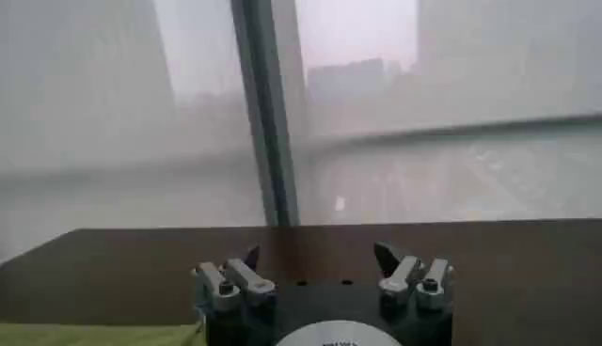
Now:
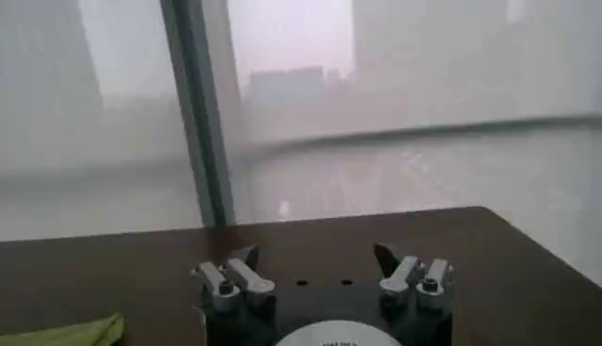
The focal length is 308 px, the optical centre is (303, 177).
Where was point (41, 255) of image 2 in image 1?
[120, 245]
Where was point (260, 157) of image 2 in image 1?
[326, 154]
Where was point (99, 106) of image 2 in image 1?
[171, 103]
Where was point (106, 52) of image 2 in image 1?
[178, 49]
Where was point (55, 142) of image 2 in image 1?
[132, 138]
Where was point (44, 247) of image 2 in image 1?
[123, 238]
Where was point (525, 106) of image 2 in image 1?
out of view
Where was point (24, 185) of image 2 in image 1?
[108, 178]
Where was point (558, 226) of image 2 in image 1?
out of view
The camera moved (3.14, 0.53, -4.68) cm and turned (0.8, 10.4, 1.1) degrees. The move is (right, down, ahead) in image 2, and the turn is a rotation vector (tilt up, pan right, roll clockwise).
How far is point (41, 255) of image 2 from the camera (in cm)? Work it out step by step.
In image 1: (120, 245)
Lens distortion: small
Corrected for the turn = (120, 245) rotated by (-0.8, -10.4, -1.1) degrees = (35, 264)
Shift in y = 264 - 255 = 9 px, too small to triangulate
Depth by eye ≈ 65.5 cm
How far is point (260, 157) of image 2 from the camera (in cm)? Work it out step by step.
In image 1: (326, 154)
Lens distortion: small
Corrected for the turn = (326, 154) rotated by (-0.8, -10.4, -1.1) degrees = (270, 158)
Shift in x = 270 - 260 = 10 px
Pixels from centre = 270 - 303 = -33 px
Depth = (focal length × move right - pixels from centre × move ahead) / shift = (308 × 3.14 - (-33) × (-4.68)) / 10 = (967.12 - 154.44) / 10 = 812.68 / 10 = 81.3 cm
